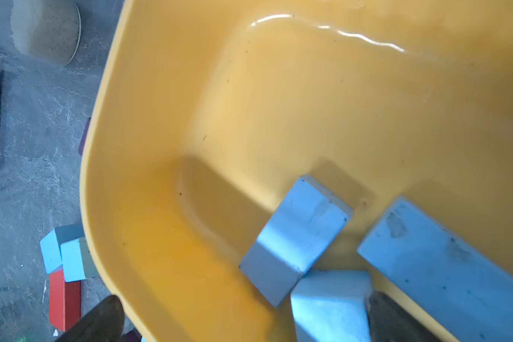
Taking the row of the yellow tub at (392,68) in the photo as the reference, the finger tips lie below it.
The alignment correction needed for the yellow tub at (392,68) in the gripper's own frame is 6.6 cm right and 7.3 cm up.
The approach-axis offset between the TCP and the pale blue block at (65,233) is 10.5 cm.
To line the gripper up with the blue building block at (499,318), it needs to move 8.8 cm right.
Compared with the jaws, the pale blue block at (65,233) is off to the left.
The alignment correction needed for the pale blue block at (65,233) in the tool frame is 15.8 cm left and 6.1 cm down.
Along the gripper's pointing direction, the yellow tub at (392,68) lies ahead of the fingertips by 5.8 cm.
